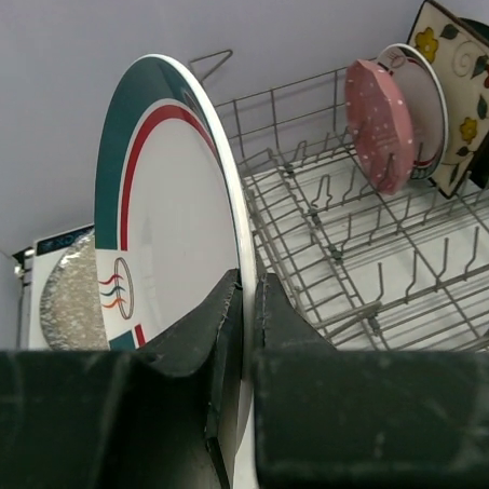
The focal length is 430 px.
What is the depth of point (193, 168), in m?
0.20
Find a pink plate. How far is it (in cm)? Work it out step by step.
Location: (378, 116)
Edges: (359, 61), (401, 187)
Span in the image = sqrt((401 - 359)^2 + (187 - 61)^2) = 133 px
True span ≈ 17.9 cm
Distance = focal length * true span / span in the image = 430 * 17.9 / 133 = 57.9 cm
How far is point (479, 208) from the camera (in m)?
0.66
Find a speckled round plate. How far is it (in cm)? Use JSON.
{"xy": [71, 318], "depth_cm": 62.3}
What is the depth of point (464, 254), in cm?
62.1
